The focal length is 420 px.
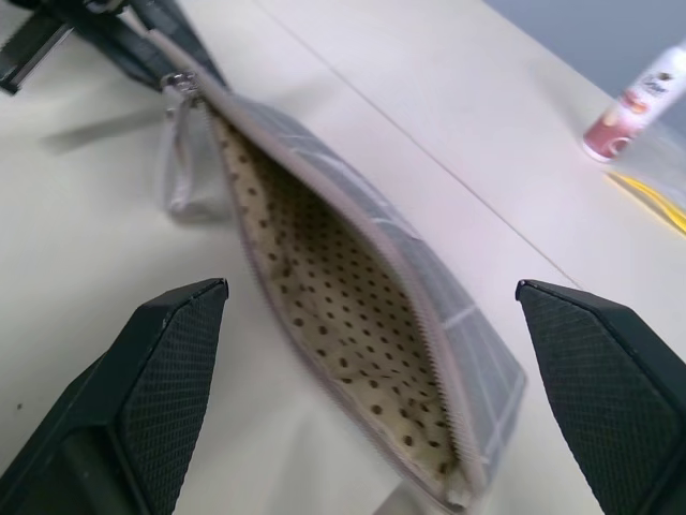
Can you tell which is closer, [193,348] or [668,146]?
[193,348]

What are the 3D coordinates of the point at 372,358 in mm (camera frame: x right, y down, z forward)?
(15, 43, 177)

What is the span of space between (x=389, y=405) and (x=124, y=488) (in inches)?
4.32

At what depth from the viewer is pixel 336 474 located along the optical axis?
166 mm

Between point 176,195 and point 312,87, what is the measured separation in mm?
160

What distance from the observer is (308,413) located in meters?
0.176

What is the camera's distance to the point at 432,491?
0.133m

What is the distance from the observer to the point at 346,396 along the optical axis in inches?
6.36

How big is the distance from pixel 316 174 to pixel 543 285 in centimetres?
7.6

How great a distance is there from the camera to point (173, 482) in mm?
69

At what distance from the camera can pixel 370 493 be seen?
6.52 inches

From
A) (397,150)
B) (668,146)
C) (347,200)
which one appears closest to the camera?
(347,200)

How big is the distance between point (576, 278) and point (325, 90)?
0.757 feet

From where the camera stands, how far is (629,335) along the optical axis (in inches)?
2.67

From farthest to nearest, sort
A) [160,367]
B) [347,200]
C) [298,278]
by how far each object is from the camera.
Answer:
1. [298,278]
2. [347,200]
3. [160,367]

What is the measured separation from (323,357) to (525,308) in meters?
0.091

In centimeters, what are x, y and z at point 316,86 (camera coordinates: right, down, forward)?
(-1.6, -13.2, 32.8)

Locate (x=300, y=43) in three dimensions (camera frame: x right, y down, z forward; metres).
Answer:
(-0.031, -0.181, 0.360)

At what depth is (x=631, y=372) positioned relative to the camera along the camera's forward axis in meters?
0.064

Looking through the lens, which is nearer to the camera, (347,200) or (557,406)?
(557,406)

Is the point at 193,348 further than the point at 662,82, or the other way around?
the point at 662,82

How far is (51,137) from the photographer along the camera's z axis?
211mm
